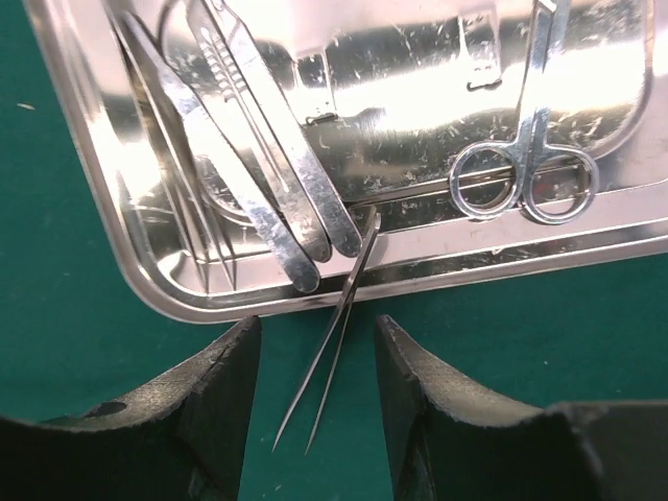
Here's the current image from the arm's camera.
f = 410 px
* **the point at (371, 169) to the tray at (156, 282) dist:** 0.10 metres
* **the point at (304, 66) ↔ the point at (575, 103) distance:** 0.10 metres
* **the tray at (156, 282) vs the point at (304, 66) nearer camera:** the point at (304, 66)
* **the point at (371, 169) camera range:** 0.15 metres
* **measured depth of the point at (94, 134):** 0.16 metres
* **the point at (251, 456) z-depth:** 0.20 metres
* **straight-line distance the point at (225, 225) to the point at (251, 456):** 0.11 metres
